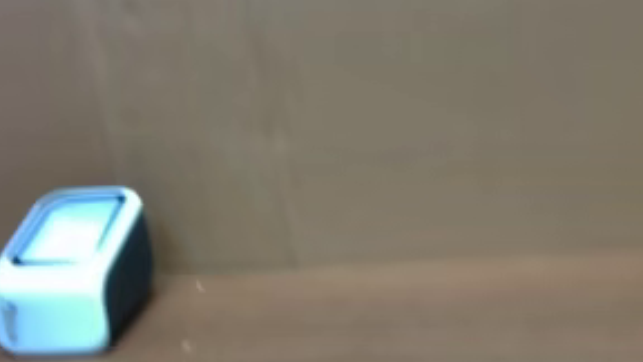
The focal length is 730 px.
What's the camera depth reading for the spot at (x=27, y=12)?

25.7 inches.

What's the camera depth reading for the spot at (x=617, y=99)?

22.3 inches.

What's the camera depth reading for the spot at (x=59, y=153)?

27.1 inches.

What's the camera depth reading for the spot at (x=199, y=284)?

25.8 inches.

What's the camera depth reading for the spot at (x=501, y=340)?

19.2 inches.

